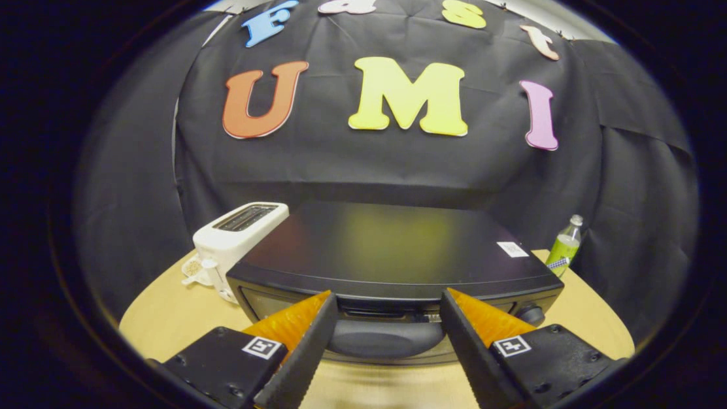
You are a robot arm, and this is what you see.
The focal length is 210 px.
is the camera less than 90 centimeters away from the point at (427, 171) Yes.
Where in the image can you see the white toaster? (236, 235)
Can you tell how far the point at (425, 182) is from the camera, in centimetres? 53.5 centimeters.
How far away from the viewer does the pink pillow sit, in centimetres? Can't see any pink pillow.
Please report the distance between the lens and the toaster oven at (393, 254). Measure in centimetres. 19.0 centimeters.
